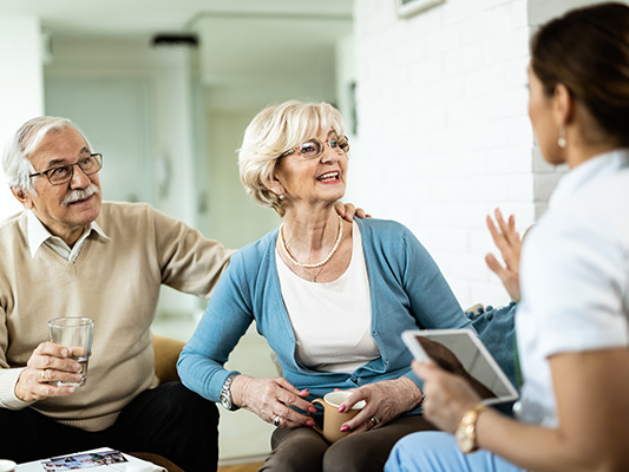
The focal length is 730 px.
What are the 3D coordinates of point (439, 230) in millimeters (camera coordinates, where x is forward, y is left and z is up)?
(2918, -495, 21)

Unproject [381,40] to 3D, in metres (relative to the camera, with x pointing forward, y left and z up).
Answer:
(3.27, -0.30, 0.87)

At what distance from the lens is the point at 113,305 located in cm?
211

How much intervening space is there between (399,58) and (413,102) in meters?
0.21

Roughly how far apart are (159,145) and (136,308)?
5.02m

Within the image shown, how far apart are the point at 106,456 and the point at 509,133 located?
65.6 inches

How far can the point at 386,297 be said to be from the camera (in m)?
1.82

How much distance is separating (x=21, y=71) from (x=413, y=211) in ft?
12.5

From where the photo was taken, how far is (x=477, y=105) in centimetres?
267

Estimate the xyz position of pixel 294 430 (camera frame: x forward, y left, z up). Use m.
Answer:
(1.73, 0.05, -0.46)

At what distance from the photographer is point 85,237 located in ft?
7.03

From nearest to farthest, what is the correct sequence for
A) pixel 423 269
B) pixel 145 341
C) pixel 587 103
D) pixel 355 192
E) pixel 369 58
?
pixel 587 103
pixel 423 269
pixel 145 341
pixel 369 58
pixel 355 192

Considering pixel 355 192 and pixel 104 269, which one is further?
pixel 355 192

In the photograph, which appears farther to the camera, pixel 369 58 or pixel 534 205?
pixel 369 58

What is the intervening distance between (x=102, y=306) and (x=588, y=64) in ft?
5.12

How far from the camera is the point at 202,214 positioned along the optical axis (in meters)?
6.40

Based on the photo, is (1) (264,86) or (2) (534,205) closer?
(2) (534,205)

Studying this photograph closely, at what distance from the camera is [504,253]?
1.40 m

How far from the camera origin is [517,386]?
1.60m

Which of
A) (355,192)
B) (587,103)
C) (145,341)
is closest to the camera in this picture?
(587,103)

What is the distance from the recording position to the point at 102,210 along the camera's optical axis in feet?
7.41

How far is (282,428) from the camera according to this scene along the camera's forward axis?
1.78 metres

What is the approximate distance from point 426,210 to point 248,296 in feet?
4.17
